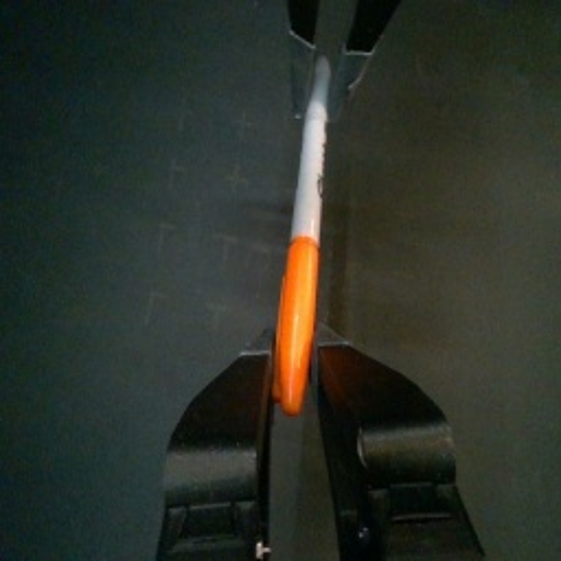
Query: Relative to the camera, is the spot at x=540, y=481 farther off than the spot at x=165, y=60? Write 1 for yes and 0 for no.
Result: 0
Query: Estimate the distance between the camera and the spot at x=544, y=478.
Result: 233 millimeters or so.
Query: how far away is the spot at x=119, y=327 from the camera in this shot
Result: It's about 249 millimeters away.
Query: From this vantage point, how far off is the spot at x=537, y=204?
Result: Roughly 272 millimeters from the viewpoint.
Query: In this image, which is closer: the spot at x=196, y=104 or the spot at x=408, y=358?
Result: The spot at x=408, y=358 is in front.
